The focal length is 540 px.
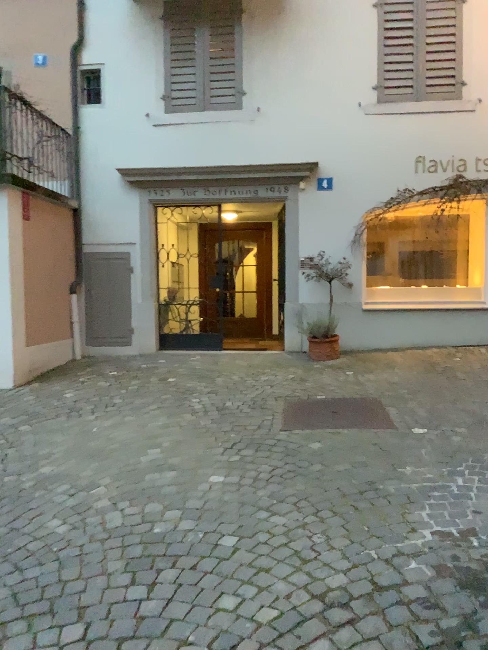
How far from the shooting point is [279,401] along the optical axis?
472 cm

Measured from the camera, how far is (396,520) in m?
2.54

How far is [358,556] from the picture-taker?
7.45 feet

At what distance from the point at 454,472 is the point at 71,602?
2076 millimetres

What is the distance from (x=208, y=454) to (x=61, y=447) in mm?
1118

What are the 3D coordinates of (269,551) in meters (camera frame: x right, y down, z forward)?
(0.12, 1.03, 2.39)

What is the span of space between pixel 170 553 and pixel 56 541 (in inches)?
25.0

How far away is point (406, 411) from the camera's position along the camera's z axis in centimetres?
418

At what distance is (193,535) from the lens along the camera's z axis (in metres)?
2.59

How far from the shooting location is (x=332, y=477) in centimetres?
312

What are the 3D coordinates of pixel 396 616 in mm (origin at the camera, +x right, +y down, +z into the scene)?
(533, 1039, 1877)

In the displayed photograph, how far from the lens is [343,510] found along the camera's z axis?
2.70m

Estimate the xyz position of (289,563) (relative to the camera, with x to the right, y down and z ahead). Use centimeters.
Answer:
(20, 104, 228)

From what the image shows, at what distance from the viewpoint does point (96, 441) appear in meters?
3.97

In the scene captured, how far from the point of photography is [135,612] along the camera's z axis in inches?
82.0

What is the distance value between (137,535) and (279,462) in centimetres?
108
